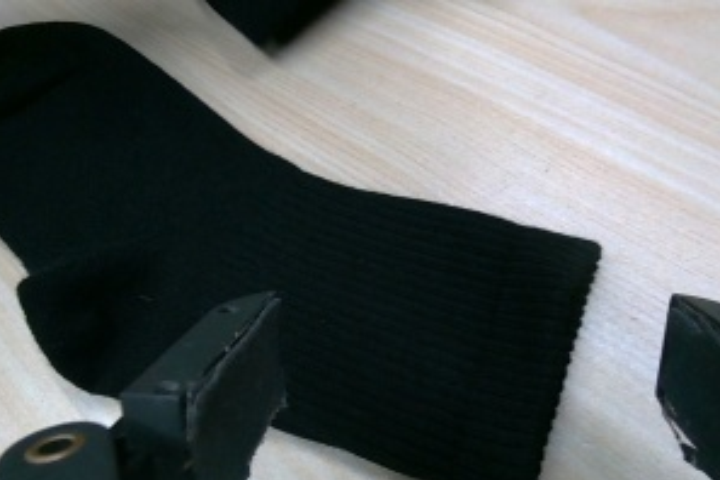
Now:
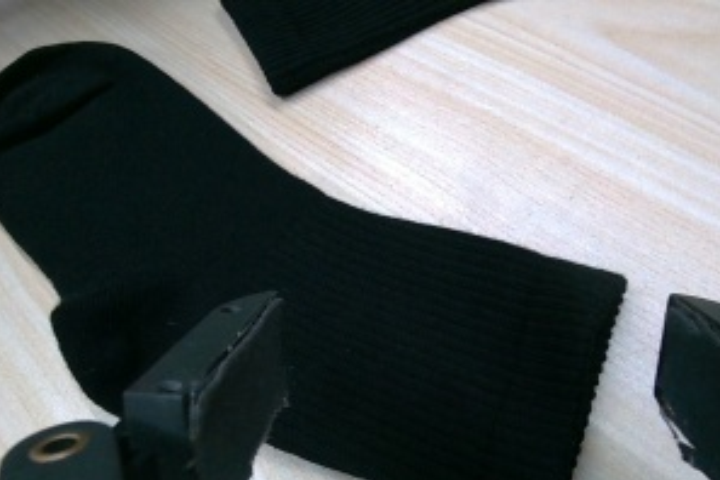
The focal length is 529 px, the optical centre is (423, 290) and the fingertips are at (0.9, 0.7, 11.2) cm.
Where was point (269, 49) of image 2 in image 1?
[246, 11]
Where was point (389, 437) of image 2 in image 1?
[364, 405]
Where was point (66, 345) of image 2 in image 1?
[33, 318]
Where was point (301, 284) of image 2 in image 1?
[276, 258]
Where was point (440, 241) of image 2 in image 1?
[415, 213]
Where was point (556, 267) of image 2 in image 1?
[531, 236]
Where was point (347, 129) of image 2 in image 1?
[323, 106]
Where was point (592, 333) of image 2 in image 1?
[567, 297]
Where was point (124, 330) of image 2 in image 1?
[95, 304]
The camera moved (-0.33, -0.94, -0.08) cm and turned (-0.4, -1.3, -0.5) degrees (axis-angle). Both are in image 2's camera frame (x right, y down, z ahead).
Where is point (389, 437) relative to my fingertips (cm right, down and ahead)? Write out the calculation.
In image 1: (364, 405)
Lens distortion: small
Corrected for the turn = (364, 405) rotated by (0.4, 1.3, 0.5) degrees = (375, 400)
Parallax in y = 400 − 437 = -37 px
Pixels from centre = 400 − 290 = 110 px
Depth = (focal length × move down − pixels from centre × move ahead) ÷ parallax = (529 × (-0.94) − 110 × (-0.08)) ÷ (-37) = (-497.26 − (-8.8)) ÷ (-37) = -488.46 ÷ (-37) = 13.2 cm
Right of the camera = (x − centre x) × depth ÷ focal length = (389 − 423) × 13.2 ÷ 529 = -0.8 cm
Down from the camera = (y − centre y) × depth ÷ focal length = (437 − 290) × 13.2 ÷ 529 = 3.7 cm
From the fingertips = (right, down, depth) − fingertips = (-0.8, 3.7, 13.2) − (0.9, 0.7, 11.2) = (-1.7, 3.0, 2.0) cm
Between the fingers? no
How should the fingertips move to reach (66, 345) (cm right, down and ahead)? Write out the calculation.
In image 1: (33, 318)
Lens distortion: small
Corrected for the turn = (33, 318) rotated by (0.4, 1.3, 0.5) degrees = (51, 311)
Parallax in y = 311 − 345 = -34 px
Pixels from centre = 311 − 290 = 21 px
Depth = (focal length × move down − pixels from centre × move ahead) ÷ parallax = (529 × (-0.94) − 21 × (-0.08)) ÷ (-34) = (-497.26 − (-1.68)) ÷ (-34) = -495.58 ÷ (-34) = 14.6 cm
Right of the camera = (x − centre x) × depth ÷ focal length = (66 − 423) × 14.6 ÷ 529 = -9.9 cm
Down from the camera = (y − centre y) × depth ÷ focal length = (345 − 290) × 14.6 ÷ 529 = 1.5 cm
From the fingertips = (right, down, depth) − fingertips = (-9.9, 1.5, 14.6) − (0.9, 0.7, 11.2) = (-10.8, 0.8, 3.4) cm
Between the fingers? no
